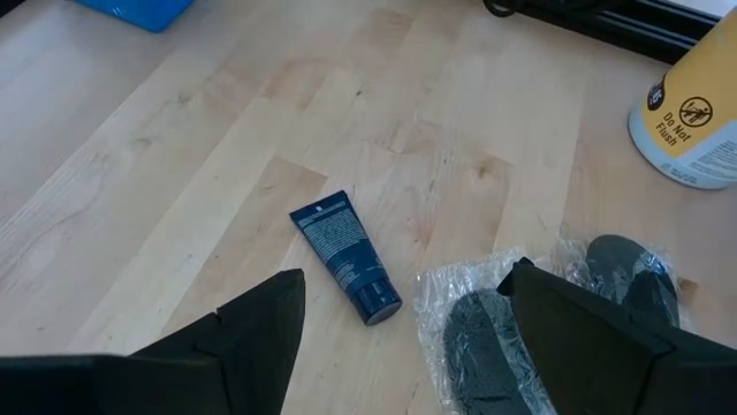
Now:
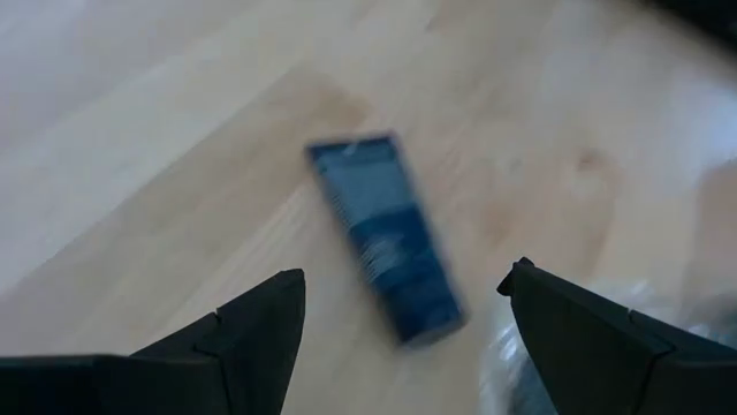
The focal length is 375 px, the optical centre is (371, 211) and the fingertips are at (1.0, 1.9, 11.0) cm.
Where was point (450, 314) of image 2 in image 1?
[392, 300]
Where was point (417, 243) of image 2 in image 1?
[367, 260]
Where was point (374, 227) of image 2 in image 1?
[340, 257]
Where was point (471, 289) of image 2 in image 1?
[410, 280]
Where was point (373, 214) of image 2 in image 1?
[339, 249]
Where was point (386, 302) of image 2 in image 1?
[354, 301]
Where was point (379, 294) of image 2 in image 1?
[350, 296]
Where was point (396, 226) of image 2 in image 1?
[353, 253]
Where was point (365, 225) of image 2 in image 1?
[334, 257]
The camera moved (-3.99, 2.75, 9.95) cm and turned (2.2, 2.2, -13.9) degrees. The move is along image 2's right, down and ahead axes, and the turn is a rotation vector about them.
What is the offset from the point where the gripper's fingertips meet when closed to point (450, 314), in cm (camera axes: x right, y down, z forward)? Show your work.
Match in image 1: (392, 300)
Lens distortion: small
With the camera's turn undone = (392, 300) rotated by (-2.2, -2.2, 13.9) degrees = (354, 316)
Shift in x = 354 - 450 = -96 px
Pixels from centre = 354 - 371 = -17 px
Depth = (focal length * move right - pixels from centre * move ahead) / shift = (375 * (-3.99) - (-17) * 9.95) / (-96) = (-1496.25 - (-169.15)) / (-96) = -1327.1 / (-96) = 13.8 cm
Right of the camera = (x - centre x) * depth / focal length = (450 - 371) * 13.8 / 375 = 2.9 cm
Down from the camera = (y - centre y) * depth / focal length = (314 - 211) * 13.8 / 375 = 3.8 cm
Offset = (right, down, depth) - fingertips = (2.9, 3.8, 13.8) - (1.0, 1.9, 11.0) = (1.9, 1.9, 2.8) cm
Would the fingertips close on that exact spot? no
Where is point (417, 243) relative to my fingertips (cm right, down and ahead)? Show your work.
Match in image 1: (367, 260)
Lens distortion: small
With the camera's turn undone = (367, 260) rotated by (-2.2, -2.2, 13.9) degrees = (339, 271)
Shift in x = 339 - 417 = -78 px
Pixels from centre = 339 - 371 = -32 px
Depth = (focal length * move right - pixels from centre * move ahead) / shift = (375 * (-3.99) - (-32) * 9.95) / (-78) = (-1496.25 - (-318.4)) / (-78) = -1177.85 / (-78) = 15.1 cm
Right of the camera = (x - centre x) * depth / focal length = (417 - 371) * 15.1 / 375 = 1.9 cm
Down from the camera = (y - centre y) * depth / focal length = (243 - 211) * 15.1 / 375 = 1.3 cm
Offset = (right, down, depth) - fingertips = (1.9, 1.3, 15.1) - (1.0, 1.9, 11.0) = (0.9, -0.6, 4.1) cm
Would the fingertips close on that exact spot? no
